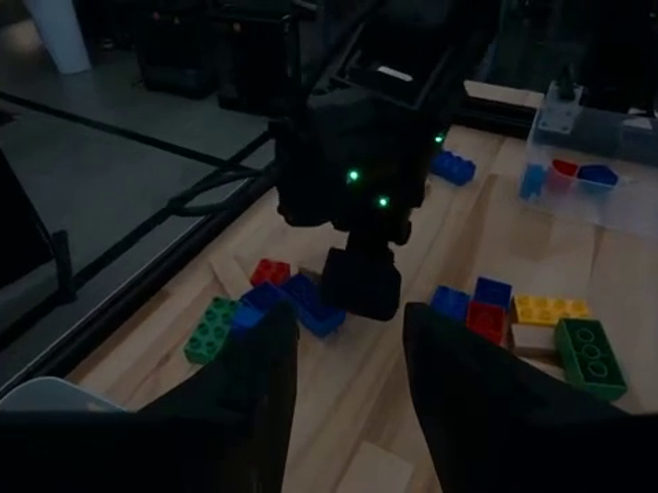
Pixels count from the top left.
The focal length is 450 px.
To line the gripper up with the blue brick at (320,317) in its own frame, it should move 7 mm left and 137 mm down.
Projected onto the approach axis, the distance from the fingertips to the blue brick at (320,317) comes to 259 mm.
